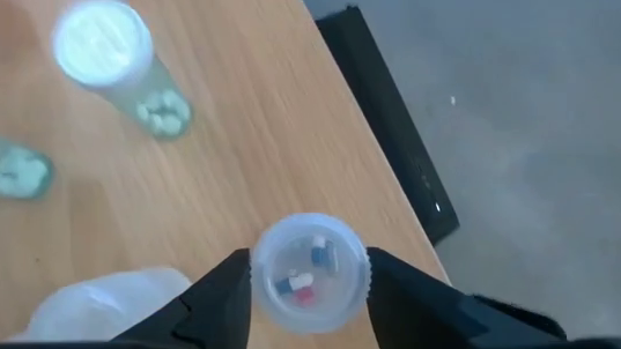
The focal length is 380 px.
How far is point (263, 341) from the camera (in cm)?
15.2
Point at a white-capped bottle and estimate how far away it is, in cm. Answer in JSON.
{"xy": [106, 59], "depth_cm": 10.3}
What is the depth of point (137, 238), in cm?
15.8
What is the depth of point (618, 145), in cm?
116.9
